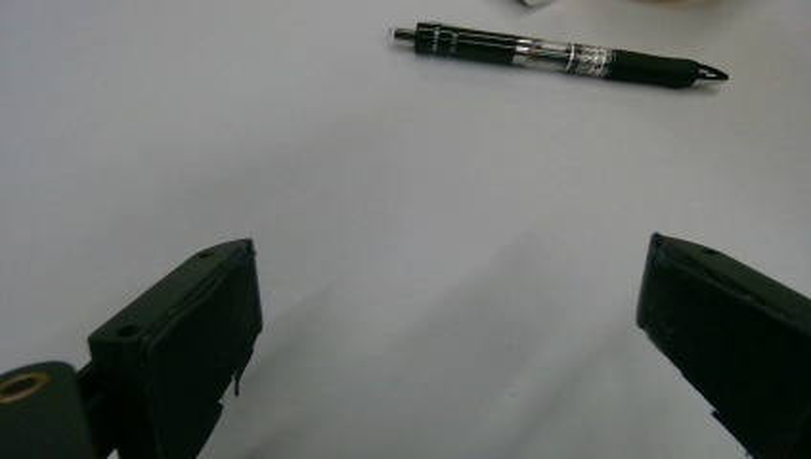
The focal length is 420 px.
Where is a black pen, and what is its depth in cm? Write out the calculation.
Pixel: (442, 41)
Opposite edges: (394, 33), (727, 79)
Span in pixels = sqrt((727 - 394)^2 + (79 - 33)^2) = 336 px
Physical span: about 15.0 cm
Distance = focal length * physical span / span in pixels = 420 * 15.0 / 336 = 18.8 cm
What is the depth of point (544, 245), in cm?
13.8
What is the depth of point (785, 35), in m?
0.217
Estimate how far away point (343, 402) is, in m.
0.108
